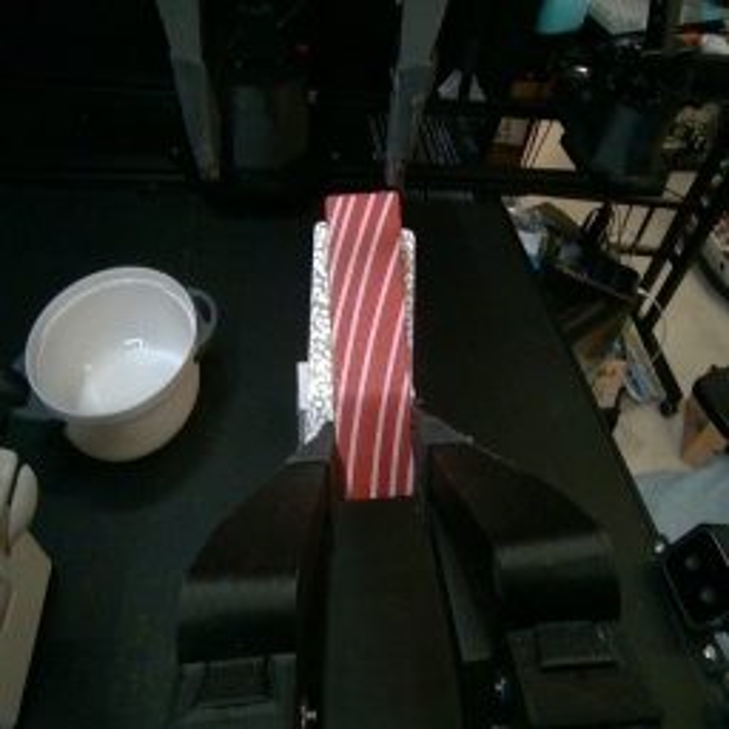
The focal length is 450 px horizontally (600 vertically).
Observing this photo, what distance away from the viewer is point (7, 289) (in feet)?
1.316

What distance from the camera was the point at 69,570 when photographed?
29.2 cm

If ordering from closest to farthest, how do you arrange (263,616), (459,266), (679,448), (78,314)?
(263,616) < (78,314) < (459,266) < (679,448)

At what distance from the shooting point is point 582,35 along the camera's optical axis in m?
0.706

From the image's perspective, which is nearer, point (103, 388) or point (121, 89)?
point (103, 388)

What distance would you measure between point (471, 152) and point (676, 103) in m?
0.253

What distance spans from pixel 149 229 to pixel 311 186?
7.08 inches

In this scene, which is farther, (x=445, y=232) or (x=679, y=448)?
(x=679, y=448)

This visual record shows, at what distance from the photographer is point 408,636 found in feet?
0.980

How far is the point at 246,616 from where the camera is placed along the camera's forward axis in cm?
7.0

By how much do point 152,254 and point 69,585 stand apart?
0.821 feet

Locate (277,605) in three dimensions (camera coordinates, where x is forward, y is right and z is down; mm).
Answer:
(70, -14, 28)

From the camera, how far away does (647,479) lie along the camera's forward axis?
0.570m

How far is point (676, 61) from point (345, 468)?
2.136ft

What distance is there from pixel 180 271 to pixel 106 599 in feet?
0.787

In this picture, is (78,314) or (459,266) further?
(459,266)

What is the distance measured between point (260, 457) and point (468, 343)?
219 mm

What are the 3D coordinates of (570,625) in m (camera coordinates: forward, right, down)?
(0.072, 0.034, 0.032)

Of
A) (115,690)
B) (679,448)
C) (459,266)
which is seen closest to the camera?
(115,690)

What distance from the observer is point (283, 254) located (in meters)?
0.473

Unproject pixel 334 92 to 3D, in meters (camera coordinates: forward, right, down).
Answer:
(0.644, -0.045, -0.299)

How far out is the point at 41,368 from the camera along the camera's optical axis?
1.030 feet

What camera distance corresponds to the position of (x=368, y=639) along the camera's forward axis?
29.5cm
